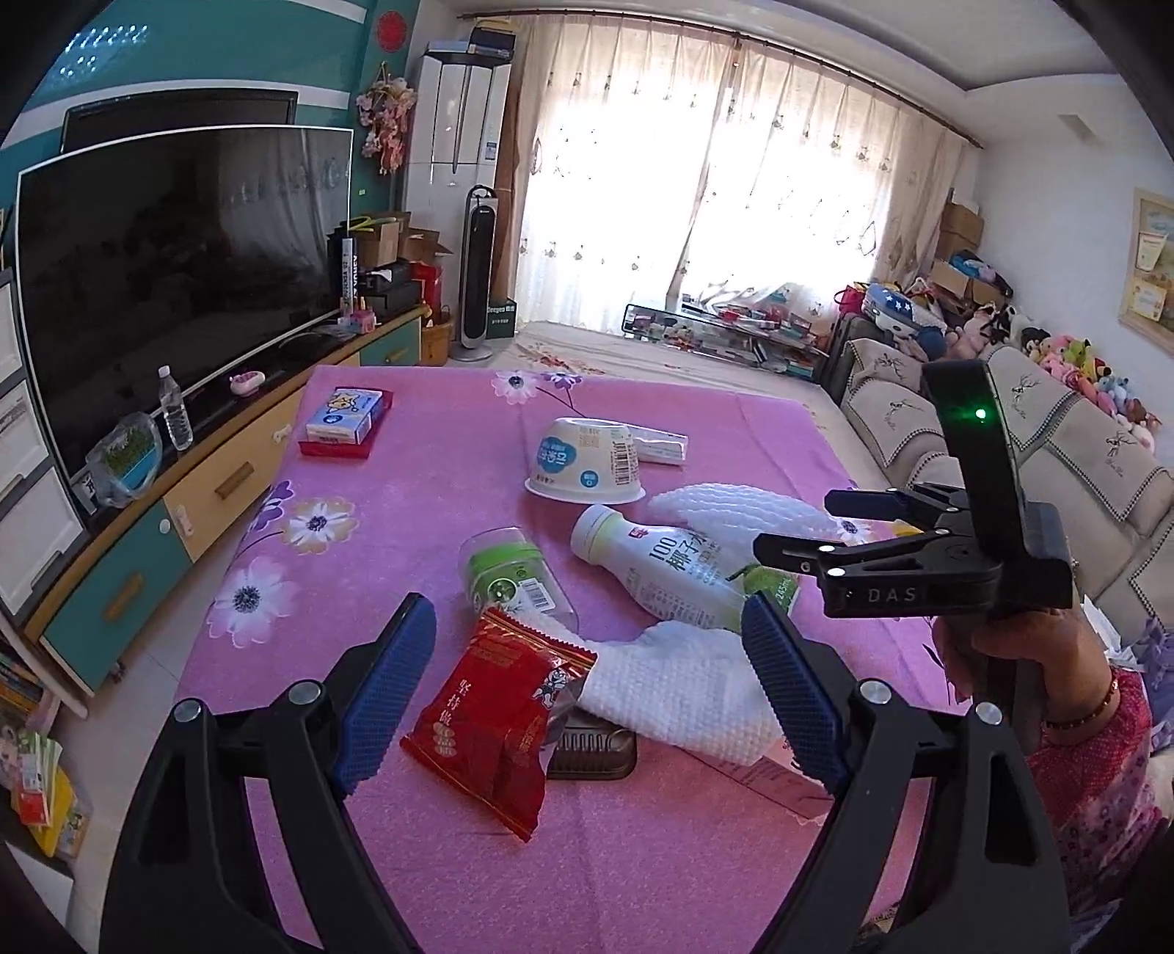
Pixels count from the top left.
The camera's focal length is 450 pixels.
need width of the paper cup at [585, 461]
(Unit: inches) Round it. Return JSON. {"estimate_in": 3}
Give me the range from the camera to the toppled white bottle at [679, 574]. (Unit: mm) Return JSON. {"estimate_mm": 253}
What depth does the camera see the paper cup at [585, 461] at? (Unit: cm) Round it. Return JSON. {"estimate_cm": 31}
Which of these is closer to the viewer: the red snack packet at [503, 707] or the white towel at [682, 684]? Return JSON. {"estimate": "red snack packet"}
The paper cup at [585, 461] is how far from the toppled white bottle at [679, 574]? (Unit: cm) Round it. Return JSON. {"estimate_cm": 11}
